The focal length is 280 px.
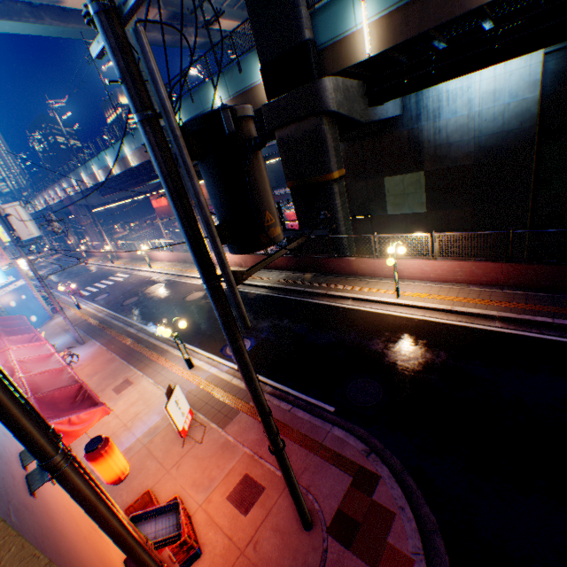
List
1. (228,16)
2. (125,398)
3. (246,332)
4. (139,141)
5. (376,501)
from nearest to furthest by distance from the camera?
(376,501)
(125,398)
(246,332)
(139,141)
(228,16)

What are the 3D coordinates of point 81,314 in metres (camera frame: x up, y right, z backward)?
(-2.25, -14.85, -20.89)

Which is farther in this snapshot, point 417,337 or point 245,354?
point 417,337

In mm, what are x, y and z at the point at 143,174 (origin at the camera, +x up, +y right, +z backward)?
(13351, -17165, -34875)

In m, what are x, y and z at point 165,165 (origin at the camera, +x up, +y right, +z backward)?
(1.19, -1.19, -2.85)

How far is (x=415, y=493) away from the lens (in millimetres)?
5809

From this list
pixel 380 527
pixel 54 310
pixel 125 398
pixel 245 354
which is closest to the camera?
pixel 245 354

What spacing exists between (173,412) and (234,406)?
2095mm

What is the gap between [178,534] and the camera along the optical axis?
5.39 metres

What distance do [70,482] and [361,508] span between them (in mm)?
5188

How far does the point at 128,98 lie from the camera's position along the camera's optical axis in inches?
103

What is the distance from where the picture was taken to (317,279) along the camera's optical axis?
1581 cm

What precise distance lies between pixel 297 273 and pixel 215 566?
44.4ft

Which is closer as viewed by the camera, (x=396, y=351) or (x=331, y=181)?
(x=396, y=351)

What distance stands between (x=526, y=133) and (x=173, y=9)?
36.0m

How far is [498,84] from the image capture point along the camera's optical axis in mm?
16250

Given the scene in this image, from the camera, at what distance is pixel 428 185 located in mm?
20875

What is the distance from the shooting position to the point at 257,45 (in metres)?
14.1

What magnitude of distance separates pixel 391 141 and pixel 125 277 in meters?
26.7

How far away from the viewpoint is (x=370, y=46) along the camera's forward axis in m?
11.9

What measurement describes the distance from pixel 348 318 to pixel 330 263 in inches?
173

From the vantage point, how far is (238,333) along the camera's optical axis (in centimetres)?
374

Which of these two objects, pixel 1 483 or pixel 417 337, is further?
pixel 417 337
